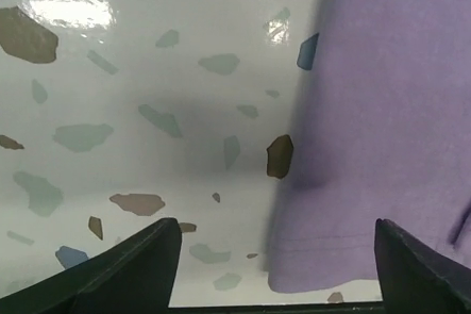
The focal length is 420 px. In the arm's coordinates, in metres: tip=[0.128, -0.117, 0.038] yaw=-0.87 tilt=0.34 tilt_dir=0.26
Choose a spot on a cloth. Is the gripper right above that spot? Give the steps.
Cloth: pixel (463, 0)
Where the gripper would land: (266, 179)
Offset right in the image ≈ 0.073 m
Offset up in the image ≈ 0.071 m
Image right, in the arm's axes = (cos(yaw), sin(yaw)) = (cos(-0.87), sin(-0.87)) = (0.645, -0.764)
Image up, in the arm's axes = (-sin(yaw), cos(yaw)) = (0.764, 0.645)
Move = offset right × image right + offset up × image up = 0.073 × (0.645, -0.764) + 0.071 × (0.764, 0.645) = (0.101, -0.010) m
Goal = tip + move = (0.128, -0.117) + (0.101, -0.010) = (0.229, -0.127) m
Length of the move = √(0.101² + (-0.010)²) = 0.101 m
Lined up (within 0.02 m)? 0.101 ≥ 0.02, so no
